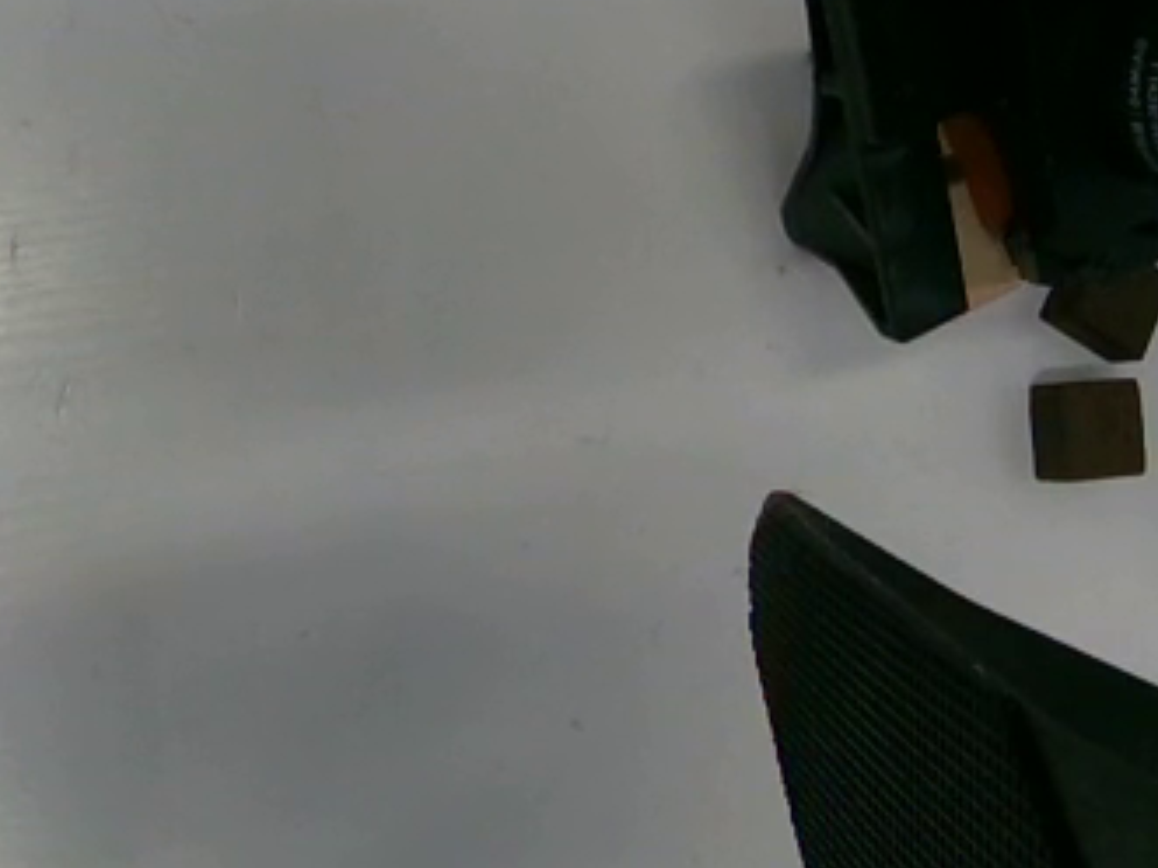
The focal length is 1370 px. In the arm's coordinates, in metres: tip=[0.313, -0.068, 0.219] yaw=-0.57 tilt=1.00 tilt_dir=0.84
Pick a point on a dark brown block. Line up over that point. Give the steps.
Dark brown block: pixel (1086, 425)
Going straight down, the gripper lands at: (183, 493)
Gap right in the picture ≈ 0.267 m
Gap up in the picture ≈ 0.024 m
Picture right, in the arm's axes = (cos(yaw), sin(yaw)) = (cos(-0.57), sin(-0.57)) = (0.842, -0.540)
Picture up, in the arm's axes = (-sin(yaw), cos(yaw)) = (0.540, 0.842)
Move = gap right × picture right + gap up × picture up = 0.267 × (0.842, -0.540) + 0.024 × (0.540, 0.842) = (0.238, -0.124) m
Goal = tip + move = (0.313, -0.068) + (0.238, -0.124) = (0.551, -0.192) m
Length of the move = √(0.238² + (-0.124)²) = 0.268 m
Lined up already (within 0.02 m)? 0.268 ≥ 0.02, so no
